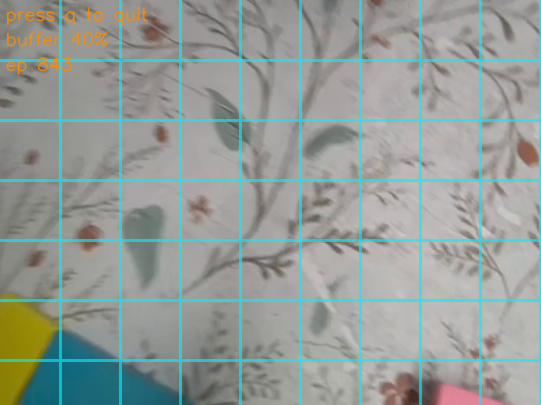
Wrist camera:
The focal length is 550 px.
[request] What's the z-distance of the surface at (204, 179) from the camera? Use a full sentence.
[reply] Relative to the camera, the surface at (204, 179) sits at a depth of 237 mm.
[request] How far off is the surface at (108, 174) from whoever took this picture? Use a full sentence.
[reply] From the viewpoint of this photo, the surface at (108, 174) is 241 mm away.
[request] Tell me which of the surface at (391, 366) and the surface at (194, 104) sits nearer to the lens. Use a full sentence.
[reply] The surface at (391, 366) and the surface at (194, 104) differ in depth, and the closer of them is the surface at (391, 366).
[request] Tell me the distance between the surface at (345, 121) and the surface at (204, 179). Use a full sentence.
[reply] The distance of the surface at (345, 121) from the surface at (204, 179) is about 65 mm.
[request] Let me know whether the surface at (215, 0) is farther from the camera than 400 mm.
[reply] No.
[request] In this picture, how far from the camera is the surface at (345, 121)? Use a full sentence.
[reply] Seen from the camera, the surface at (345, 121) lies at a depth of 238 mm.
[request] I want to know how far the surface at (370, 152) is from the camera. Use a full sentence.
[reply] Along the camera's viewing axis, the surface at (370, 152) is 233 mm out.
